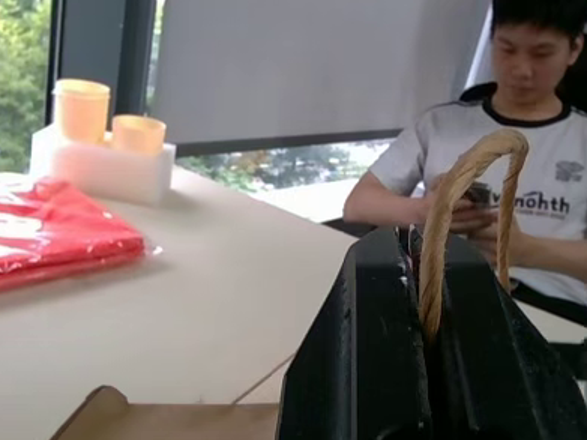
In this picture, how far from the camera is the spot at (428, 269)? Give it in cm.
7.1cm.
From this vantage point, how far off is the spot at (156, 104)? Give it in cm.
109.0cm.
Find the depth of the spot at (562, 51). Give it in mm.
937mm.
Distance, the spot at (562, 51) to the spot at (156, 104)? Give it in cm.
71.0cm.
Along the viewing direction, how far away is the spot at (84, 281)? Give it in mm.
527mm.
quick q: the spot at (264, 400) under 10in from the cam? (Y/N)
N.
